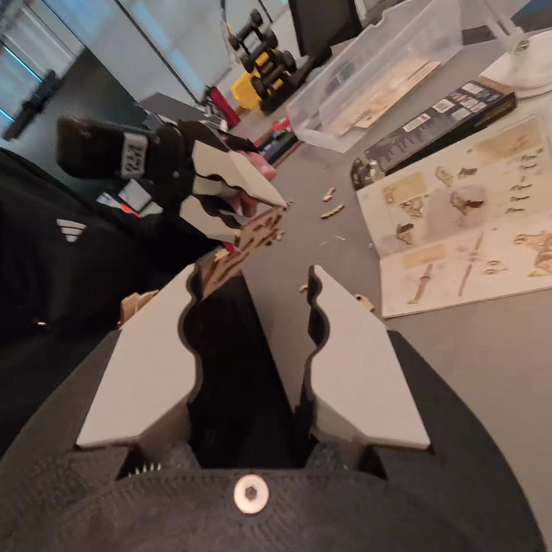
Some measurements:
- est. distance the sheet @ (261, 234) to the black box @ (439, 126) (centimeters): 35
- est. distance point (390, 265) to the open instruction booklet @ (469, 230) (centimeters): 8
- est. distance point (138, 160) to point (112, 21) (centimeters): 538
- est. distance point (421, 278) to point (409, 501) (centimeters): 30
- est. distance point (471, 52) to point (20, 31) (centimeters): 529
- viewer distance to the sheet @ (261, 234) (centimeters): 22
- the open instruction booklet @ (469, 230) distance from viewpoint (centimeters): 31
